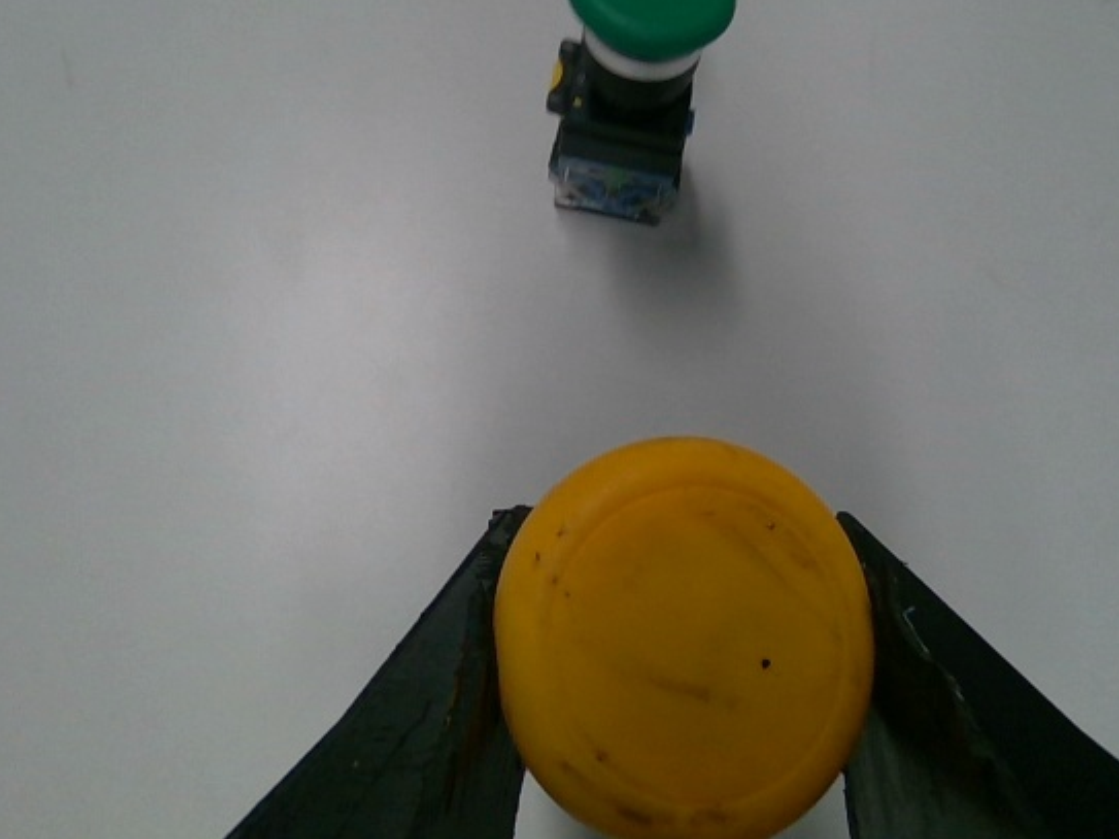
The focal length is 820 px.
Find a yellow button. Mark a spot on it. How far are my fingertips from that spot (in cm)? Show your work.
Where the fingertips would meet: at (650, 541), depth ≈ 10.0 cm
Yellow button: at (683, 633), depth ≈ 7.4 cm
Ahead = object depth - fingertip depth = 7.4 - 10.0 = -2.6 cm
Right of the fingertips ≈ 0.1 cm
Down from the fingertips ≈ 0.3 cm
Distance = √(ahead² + right² + down²) = √((-2.6)² + 0.1² + 0.3²) = 2.6 cm
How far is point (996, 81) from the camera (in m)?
0.270
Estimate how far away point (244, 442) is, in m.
0.201
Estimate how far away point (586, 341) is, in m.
0.220
